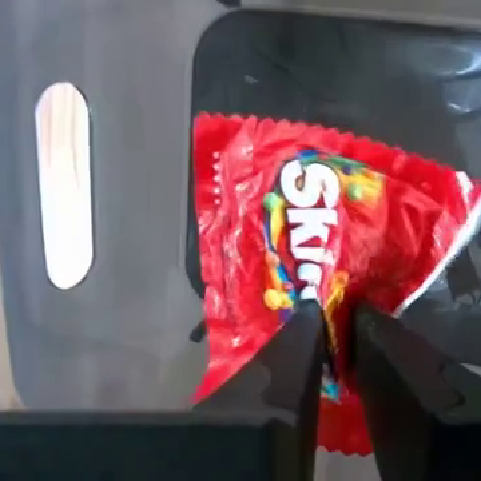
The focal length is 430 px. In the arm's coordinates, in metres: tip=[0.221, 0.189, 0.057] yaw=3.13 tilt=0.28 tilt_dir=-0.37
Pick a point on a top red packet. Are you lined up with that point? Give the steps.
Top red packet: at (338, 219)
Where the gripper would land: (339, 319)
Gap right in the picture ~ 0.001 m
Gap up in the picture ~ 0.027 m
Picture right, in the arm's axes = (cos(yaw), sin(yaw)) = (cos(3.13), sin(3.13)) = (-1.000, 0.012)
Picture up, in the arm's axes = (-sin(yaw), cos(yaw)) = (-0.012, -1.000)
Move = gap right * picture right + gap up * picture up = 0.001 * (-1.000, 0.012) + 0.027 * (-0.012, -1.000) = (-0.001, -0.027) m
Target = tip + move = (0.221, 0.189) + (-0.001, -0.027) = (0.220, 0.162) m
Length of the move = sqrt((-0.001)**2 + (-0.027)**2) = 0.027 m
Lined up (within 0.02 m)? 0.027 >= 0.02, so no
